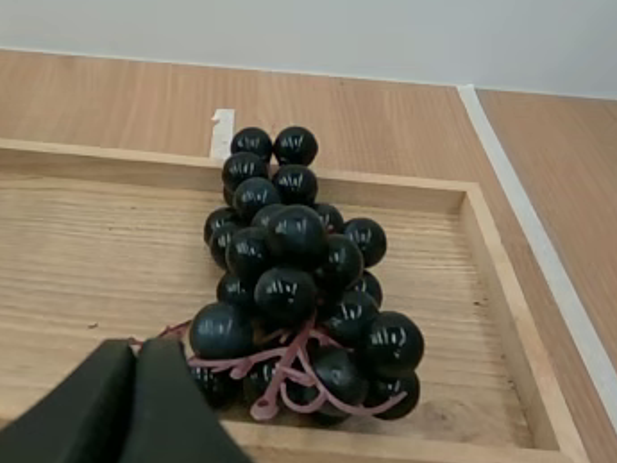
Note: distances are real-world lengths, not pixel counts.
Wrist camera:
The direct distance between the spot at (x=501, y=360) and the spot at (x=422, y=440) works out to 5.5 cm.
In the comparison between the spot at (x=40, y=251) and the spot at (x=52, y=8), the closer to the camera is the spot at (x=40, y=251).
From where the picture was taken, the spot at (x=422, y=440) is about 25.7 cm away.
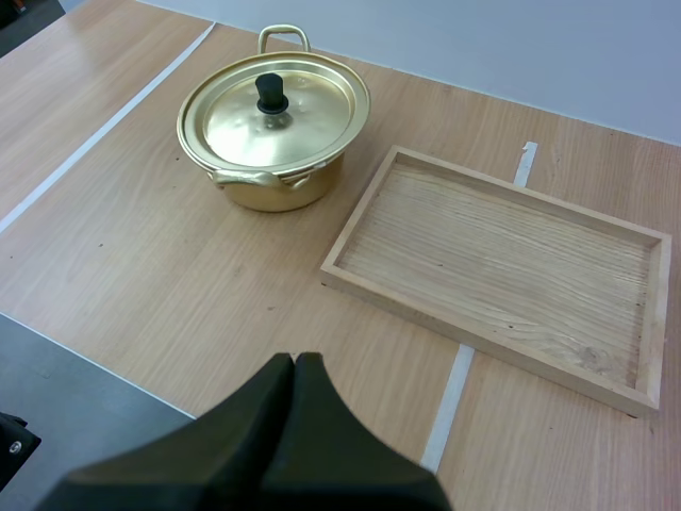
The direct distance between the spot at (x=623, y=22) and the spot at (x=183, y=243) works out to 45.4 cm.
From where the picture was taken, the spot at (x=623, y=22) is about 37.7 cm away.
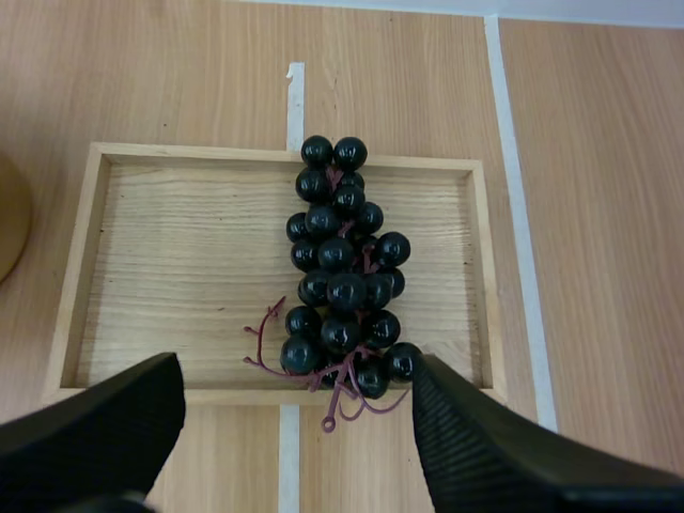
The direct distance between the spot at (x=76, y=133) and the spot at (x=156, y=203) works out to 8.6 cm.
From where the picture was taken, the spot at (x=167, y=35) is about 32.0 cm away.
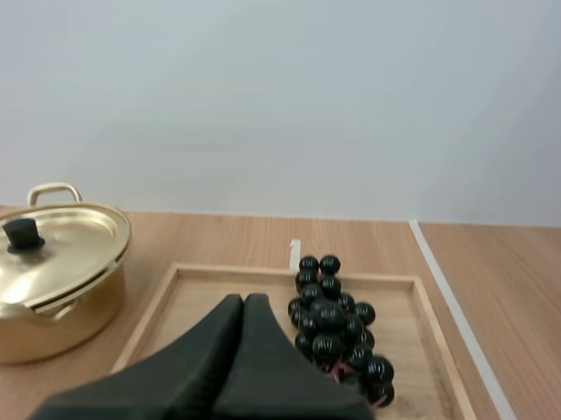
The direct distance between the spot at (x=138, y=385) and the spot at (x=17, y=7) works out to 50.9 cm.
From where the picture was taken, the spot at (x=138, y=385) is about 5.7 cm away.
